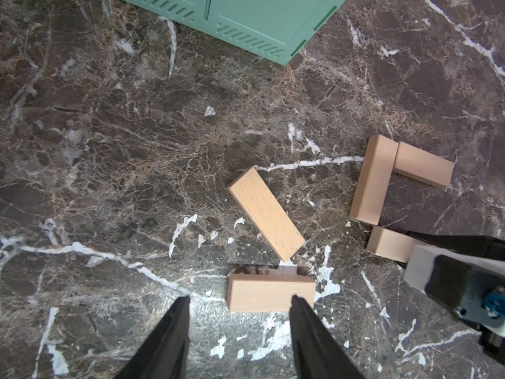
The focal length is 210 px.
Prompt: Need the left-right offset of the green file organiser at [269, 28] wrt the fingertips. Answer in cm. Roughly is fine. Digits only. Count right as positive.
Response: 2

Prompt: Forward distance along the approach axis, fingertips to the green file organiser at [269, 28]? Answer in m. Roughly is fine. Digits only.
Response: 0.14

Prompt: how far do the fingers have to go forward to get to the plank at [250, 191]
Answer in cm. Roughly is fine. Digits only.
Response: 11

